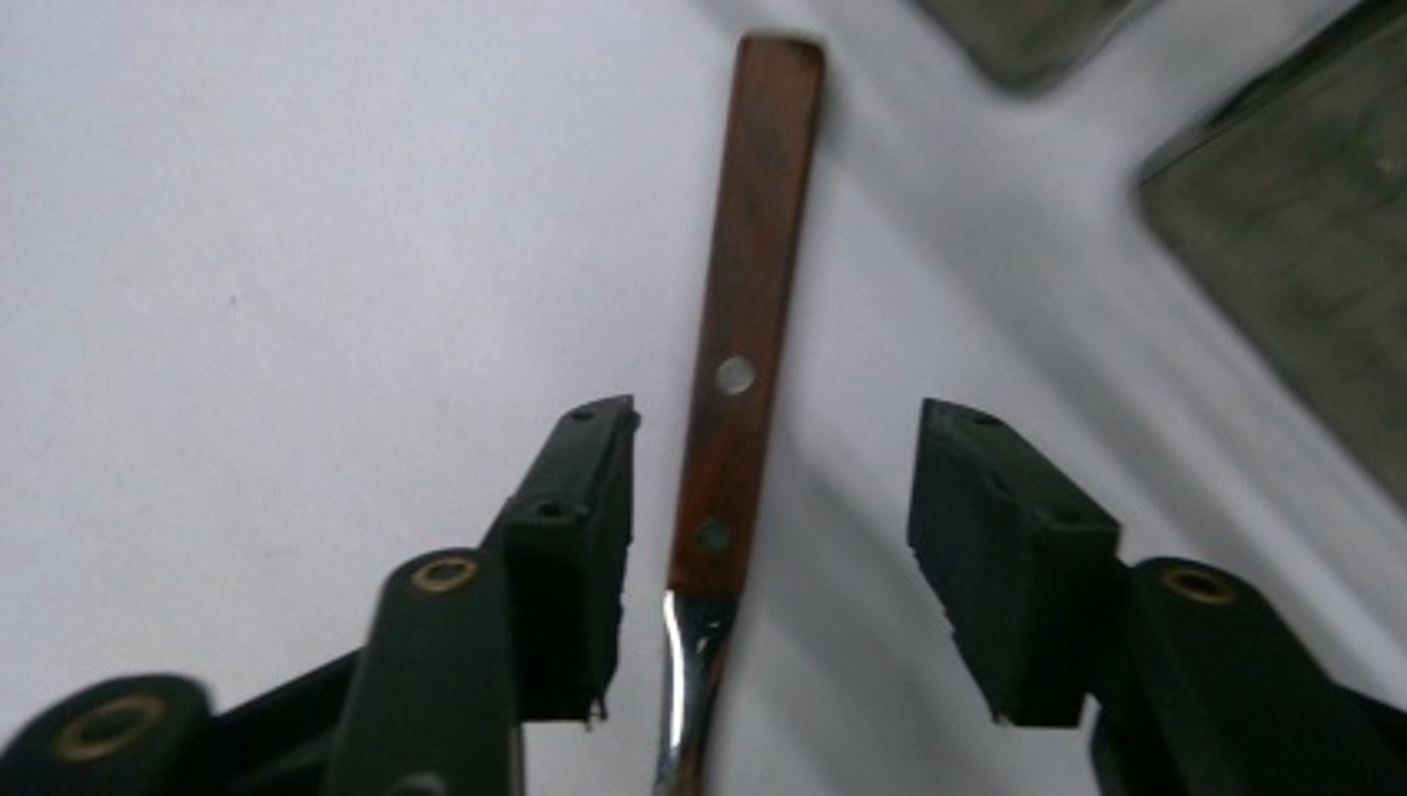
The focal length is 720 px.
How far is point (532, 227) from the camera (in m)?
0.132
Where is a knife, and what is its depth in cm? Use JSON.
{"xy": [778, 74], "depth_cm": 12.3}
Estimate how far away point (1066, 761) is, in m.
0.116
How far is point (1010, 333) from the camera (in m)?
0.127
